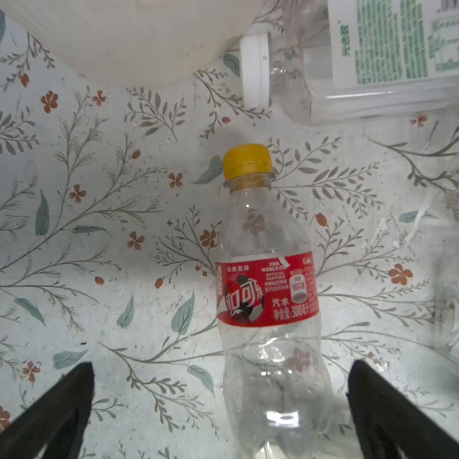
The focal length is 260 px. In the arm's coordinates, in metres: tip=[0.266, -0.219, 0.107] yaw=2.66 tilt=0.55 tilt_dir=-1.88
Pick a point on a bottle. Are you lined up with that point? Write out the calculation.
Bottle: at (373, 58)
Where the gripper would land: (233, 311)
Gap right in the image: about 0.083 m
Gap up in the image: about 0.144 m
Image right, in the arm's axes = (cos(yaw), sin(yaw)) = (cos(2.66), sin(2.66)) = (-0.886, 0.463)
Image up, in the arm's axes = (-sin(yaw), cos(yaw)) = (-0.463, -0.886)
Move = gap right * image right + gap up * image up = 0.083 * (-0.886, 0.463) + 0.144 * (-0.463, -0.886) = (-0.140, -0.089) m
Target = tip + move = (0.266, -0.219) + (-0.140, -0.089) = (0.126, -0.308) m
Length of the move = sqrt((-0.140)^2 + (-0.089)^2) = 0.166 m
Lined up (within 0.02 m)? 0.166 >= 0.02, so no
